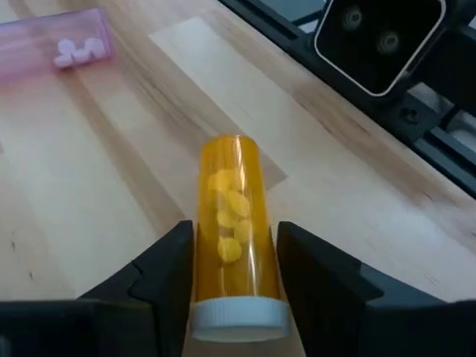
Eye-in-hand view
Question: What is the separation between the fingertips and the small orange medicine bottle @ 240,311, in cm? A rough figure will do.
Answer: 3

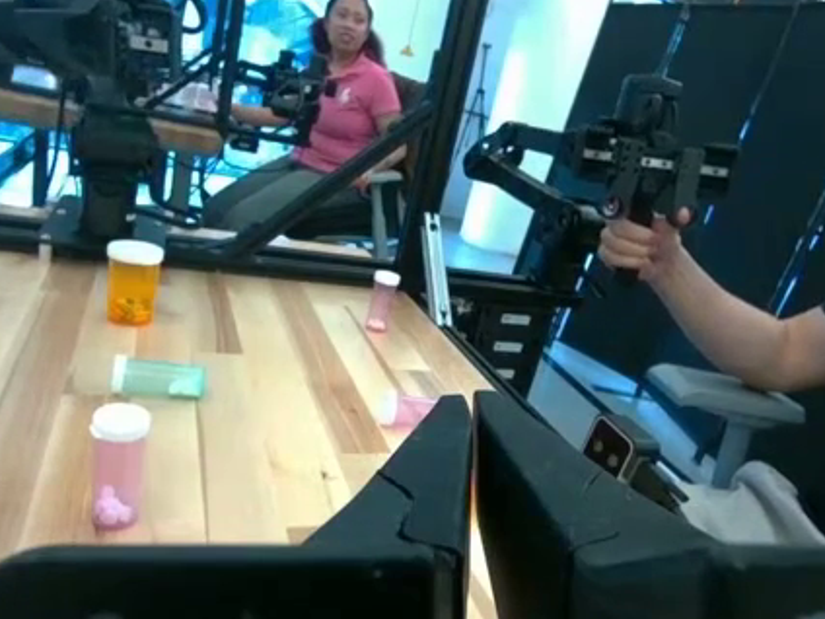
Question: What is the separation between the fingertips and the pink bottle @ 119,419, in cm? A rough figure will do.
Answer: 26

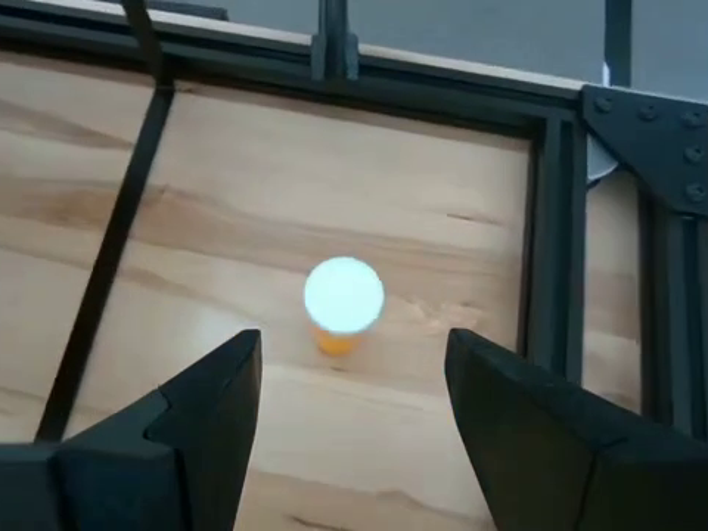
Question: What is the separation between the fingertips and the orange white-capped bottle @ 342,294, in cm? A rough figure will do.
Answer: 5

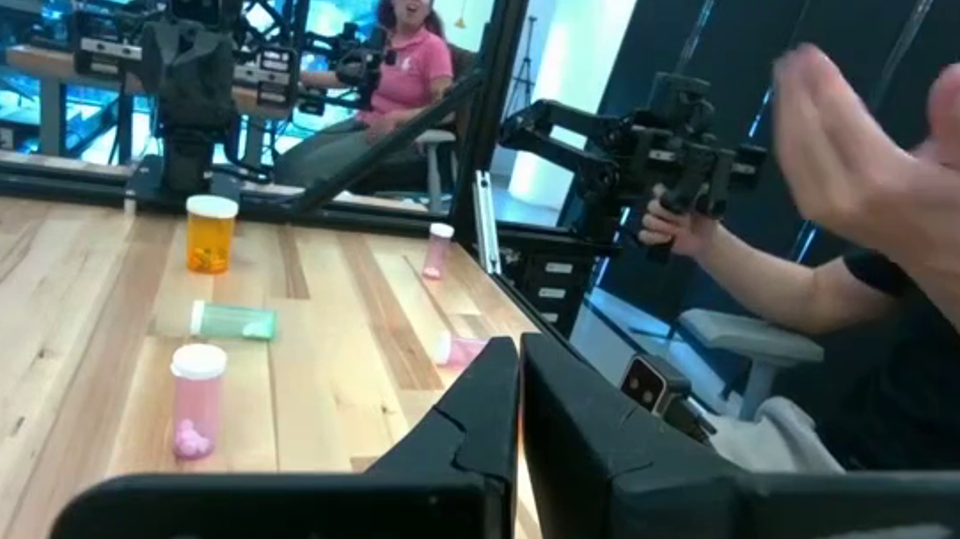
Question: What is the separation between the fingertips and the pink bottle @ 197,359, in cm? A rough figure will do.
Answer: 26

